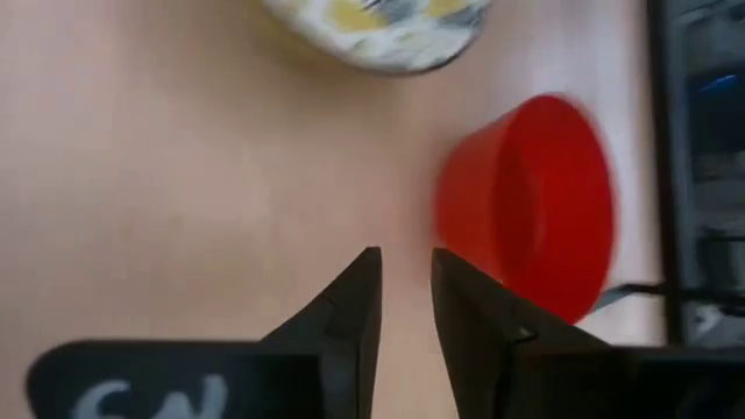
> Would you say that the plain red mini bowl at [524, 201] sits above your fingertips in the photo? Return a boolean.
True
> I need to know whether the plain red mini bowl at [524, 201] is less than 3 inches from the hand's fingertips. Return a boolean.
False
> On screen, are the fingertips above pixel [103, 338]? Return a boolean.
True
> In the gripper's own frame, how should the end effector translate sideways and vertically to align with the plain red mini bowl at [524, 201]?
3.5 inches right and 1.0 inches down
